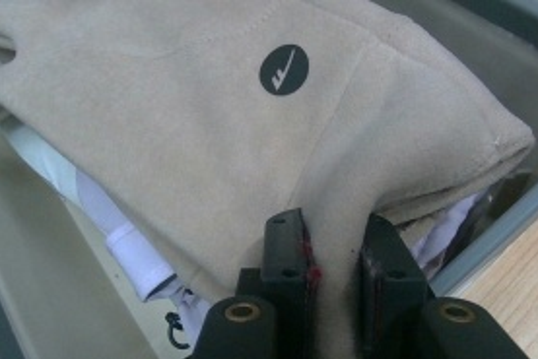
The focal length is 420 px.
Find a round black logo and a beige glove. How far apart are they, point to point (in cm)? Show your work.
Round black logo: at (284, 70), depth ≈ 11.6 cm
Beige glove: at (241, 111), depth ≈ 11.4 cm
Gap in the image plane ≈ 1.7 cm
Depth gap = 11.6 − 11.4 = 0.2 cm
Distance = √(gap in the image plane² + depth gap²) = √(1.7² + 0.2²) = 1.7 cm
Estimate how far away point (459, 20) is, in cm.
14.1
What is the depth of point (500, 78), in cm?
13.3
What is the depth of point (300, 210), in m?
0.100
